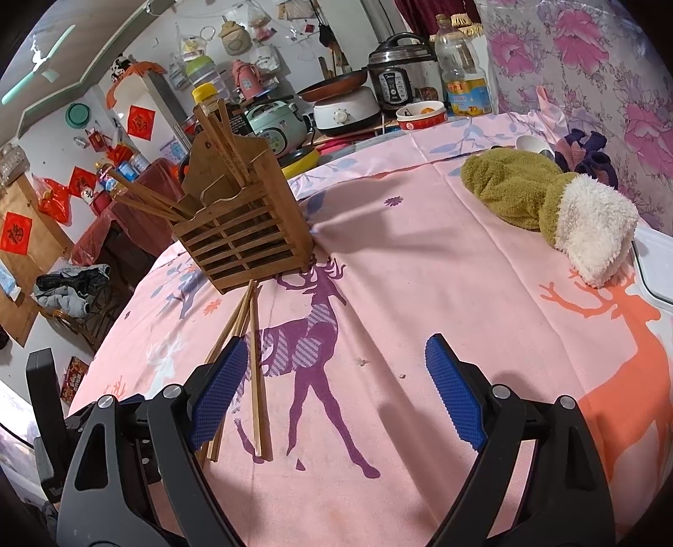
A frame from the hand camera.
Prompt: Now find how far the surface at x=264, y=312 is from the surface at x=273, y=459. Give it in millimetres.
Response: 158mm.

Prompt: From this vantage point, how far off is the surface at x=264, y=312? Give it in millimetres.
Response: 270mm.

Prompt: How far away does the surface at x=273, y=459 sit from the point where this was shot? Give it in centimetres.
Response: 14.5cm.

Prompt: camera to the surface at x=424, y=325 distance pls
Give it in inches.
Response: 7.3in.

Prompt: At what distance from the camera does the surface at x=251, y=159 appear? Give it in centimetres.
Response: 27.7cm.

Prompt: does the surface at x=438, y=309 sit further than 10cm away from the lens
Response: Yes.

